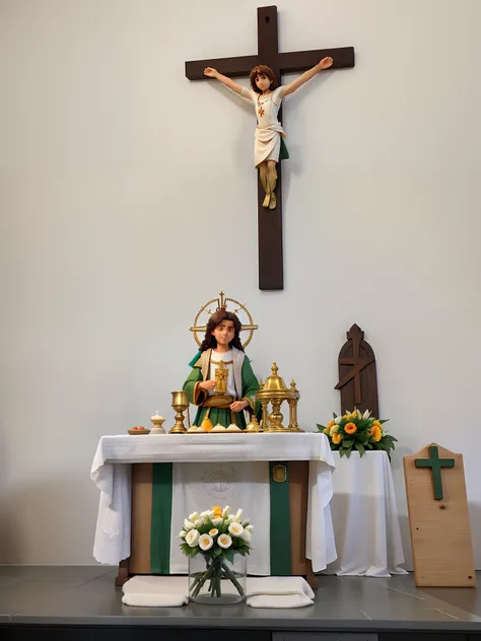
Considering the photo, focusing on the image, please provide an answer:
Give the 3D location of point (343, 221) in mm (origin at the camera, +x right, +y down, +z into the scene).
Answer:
(840, -807, 5398)

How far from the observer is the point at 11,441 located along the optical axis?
5293 mm

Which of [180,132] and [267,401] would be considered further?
[180,132]

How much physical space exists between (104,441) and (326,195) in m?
2.91

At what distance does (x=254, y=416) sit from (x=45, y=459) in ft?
6.97

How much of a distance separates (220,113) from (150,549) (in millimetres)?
3694

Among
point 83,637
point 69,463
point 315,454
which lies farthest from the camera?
point 69,463

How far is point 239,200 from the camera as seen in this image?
5.55 m

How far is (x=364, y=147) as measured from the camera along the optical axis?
5.49 metres

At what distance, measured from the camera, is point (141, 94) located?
19.0ft

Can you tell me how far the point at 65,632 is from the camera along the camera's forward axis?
2.87m

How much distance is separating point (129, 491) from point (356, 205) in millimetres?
2969

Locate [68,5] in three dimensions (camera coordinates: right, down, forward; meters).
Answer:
(-1.57, -2.87, 6.04)

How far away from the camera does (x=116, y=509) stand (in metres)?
3.63

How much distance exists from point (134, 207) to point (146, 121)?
0.79m

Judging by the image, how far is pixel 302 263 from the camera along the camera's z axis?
5.38m

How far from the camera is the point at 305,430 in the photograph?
513 centimetres

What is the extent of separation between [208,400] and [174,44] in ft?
11.2

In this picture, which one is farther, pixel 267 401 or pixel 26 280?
pixel 26 280

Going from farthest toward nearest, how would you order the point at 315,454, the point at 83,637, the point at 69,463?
1. the point at 69,463
2. the point at 315,454
3. the point at 83,637

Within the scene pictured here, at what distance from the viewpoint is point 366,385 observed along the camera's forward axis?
5.05 meters

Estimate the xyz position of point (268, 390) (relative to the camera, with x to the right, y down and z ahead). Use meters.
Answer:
(0.16, 0.40, 3.78)
